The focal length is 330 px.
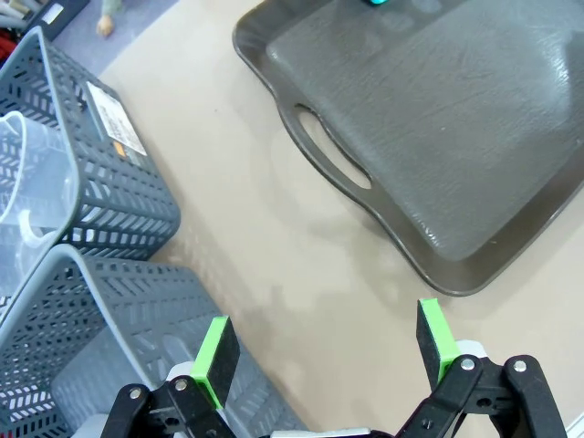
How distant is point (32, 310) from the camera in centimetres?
17.0

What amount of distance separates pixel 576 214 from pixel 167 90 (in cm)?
39.0

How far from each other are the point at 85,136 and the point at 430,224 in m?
0.25

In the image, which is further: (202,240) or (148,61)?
(148,61)

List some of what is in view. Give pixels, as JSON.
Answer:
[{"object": "clear handled beaker", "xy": [32, 178]}, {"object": "grey mesh basket", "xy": [119, 182]}]

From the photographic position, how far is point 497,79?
0.22m

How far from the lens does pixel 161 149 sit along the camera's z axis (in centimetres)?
28.9

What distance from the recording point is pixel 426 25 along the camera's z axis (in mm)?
237

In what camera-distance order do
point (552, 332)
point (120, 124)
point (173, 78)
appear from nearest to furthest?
1. point (552, 332)
2. point (120, 124)
3. point (173, 78)

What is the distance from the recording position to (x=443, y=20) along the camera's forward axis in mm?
233

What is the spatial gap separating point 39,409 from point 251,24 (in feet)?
1.58

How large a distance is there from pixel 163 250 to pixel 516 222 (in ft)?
0.95

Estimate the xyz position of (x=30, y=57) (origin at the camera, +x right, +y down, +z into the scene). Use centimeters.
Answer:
(-24.9, -15.8, 21.0)

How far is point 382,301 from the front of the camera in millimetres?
233

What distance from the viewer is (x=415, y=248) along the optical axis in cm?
21.1

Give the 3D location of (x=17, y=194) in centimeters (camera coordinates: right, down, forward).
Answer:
(-20.4, -2.2, 18.3)

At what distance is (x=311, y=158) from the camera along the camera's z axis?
0.21 m

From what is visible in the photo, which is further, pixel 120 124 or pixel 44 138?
pixel 120 124
